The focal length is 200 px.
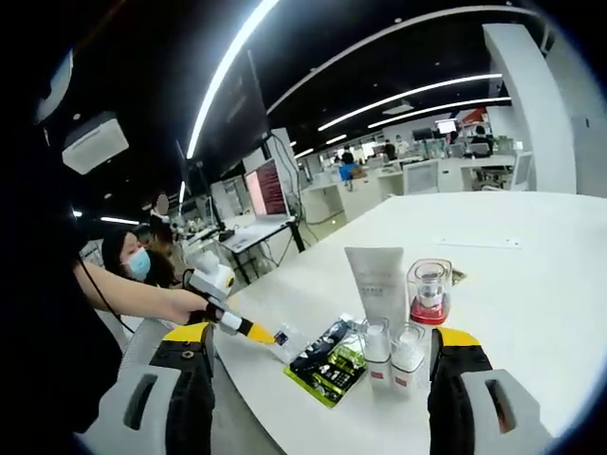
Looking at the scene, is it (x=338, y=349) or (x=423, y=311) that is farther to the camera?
(x=338, y=349)

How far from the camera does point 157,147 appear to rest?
2701 mm

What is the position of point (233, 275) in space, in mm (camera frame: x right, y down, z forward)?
(-154, 74, 350)

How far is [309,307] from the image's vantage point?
430mm

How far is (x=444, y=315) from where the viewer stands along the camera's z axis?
143 millimetres

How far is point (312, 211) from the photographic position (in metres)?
4.00

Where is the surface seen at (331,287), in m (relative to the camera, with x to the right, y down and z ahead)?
(0.039, 0.127, 0.481)

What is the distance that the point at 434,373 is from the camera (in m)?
0.06

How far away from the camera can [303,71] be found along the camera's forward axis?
8.178ft

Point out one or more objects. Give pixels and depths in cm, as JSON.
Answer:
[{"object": "green packet", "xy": [333, 361], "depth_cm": 26.6}, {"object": "white tube", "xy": [377, 279], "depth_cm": 18.3}]

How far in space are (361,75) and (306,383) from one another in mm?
4293

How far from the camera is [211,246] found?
1.74 meters

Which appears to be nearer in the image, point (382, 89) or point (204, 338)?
point (204, 338)

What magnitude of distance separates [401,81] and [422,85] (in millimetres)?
664

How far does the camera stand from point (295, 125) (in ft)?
15.89

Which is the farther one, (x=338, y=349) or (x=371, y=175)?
(x=371, y=175)

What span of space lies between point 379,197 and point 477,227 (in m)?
2.24

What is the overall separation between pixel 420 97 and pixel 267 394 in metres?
6.05
